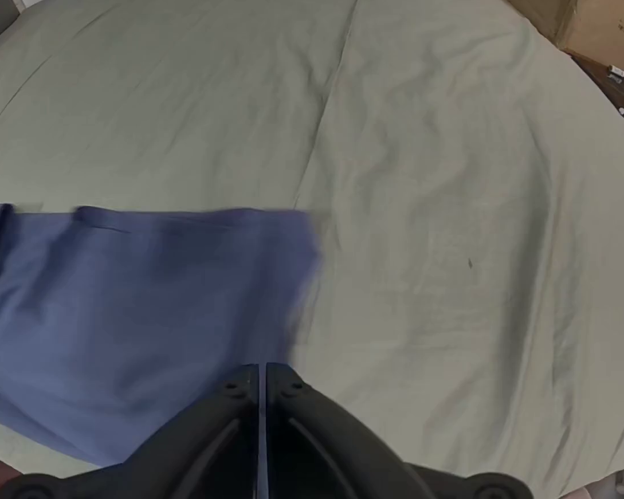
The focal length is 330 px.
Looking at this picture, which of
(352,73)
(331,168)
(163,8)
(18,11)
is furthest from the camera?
(18,11)

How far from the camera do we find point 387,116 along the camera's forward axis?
27.8 cm

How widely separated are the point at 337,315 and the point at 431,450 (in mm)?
103

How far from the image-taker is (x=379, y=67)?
314 millimetres

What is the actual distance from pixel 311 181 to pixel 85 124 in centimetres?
25.5

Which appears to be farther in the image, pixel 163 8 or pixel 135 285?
pixel 163 8

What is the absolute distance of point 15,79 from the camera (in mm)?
343

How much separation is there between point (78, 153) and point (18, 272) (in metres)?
0.14

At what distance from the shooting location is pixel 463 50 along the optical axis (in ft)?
1.14

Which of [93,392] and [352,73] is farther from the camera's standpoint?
[352,73]

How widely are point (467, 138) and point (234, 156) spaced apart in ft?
0.69

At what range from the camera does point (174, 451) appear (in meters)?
0.06

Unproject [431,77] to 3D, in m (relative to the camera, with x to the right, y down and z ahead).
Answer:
(0.137, -0.184, 0.311)

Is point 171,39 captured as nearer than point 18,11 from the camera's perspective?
Yes

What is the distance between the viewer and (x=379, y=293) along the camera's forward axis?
205 mm

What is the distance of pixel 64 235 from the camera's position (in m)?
0.20

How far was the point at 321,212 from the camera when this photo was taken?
0.23m

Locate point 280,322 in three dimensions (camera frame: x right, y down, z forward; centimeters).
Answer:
(-1.8, 4.4, 19.1)

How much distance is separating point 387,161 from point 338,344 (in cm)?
14.8

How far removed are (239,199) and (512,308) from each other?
212 millimetres

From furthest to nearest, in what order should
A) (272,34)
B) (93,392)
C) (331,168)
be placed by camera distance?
1. (272,34)
2. (331,168)
3. (93,392)

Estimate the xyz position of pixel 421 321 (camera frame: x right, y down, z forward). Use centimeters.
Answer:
(7.0, 4.5, 19.8)

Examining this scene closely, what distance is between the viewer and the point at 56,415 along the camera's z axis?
147 mm
